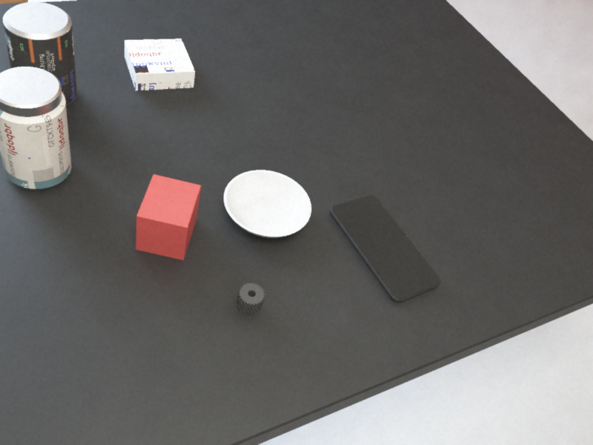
### Let me know the depth of the block at pixel (167, 216). I need it in cm.
The image puts the block at pixel (167, 216) at a depth of 60.8 centimetres.

### Tell me the distance between the camera and the box at pixel (158, 64). I need it in cm.
The depth of the box at pixel (158, 64) is 81.2 centimetres.

### Camera-to-jar at pixel (33, 128) range in cm?
The z-distance from the camera to the jar at pixel (33, 128) is 59.6 centimetres.

### What depth does the camera see the point at (278, 233) at in cm?
In camera coordinates, the point at (278, 233) has a depth of 69.2 centimetres.

